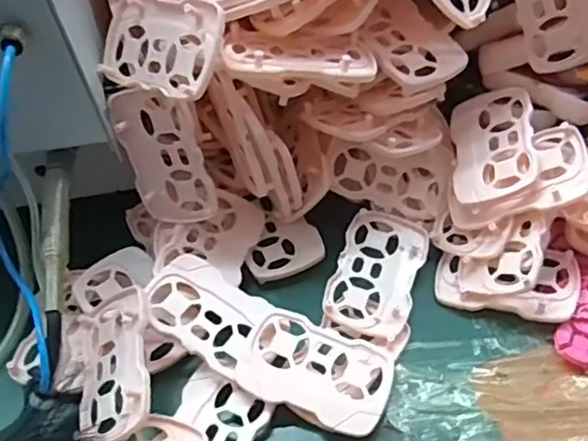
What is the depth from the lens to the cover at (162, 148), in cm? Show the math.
Edge pixels: (144, 91), (179, 223)
Actual size across the line of sight ≈ 8.5 cm
Apparent size = √((179 − 144)² + (223 − 91)²) = 137 px
Focal length ≈ 590 px
Distance = focal length × actual size ÷ apparent size = 590 × 8.5 ÷ 137 = 36.6 cm
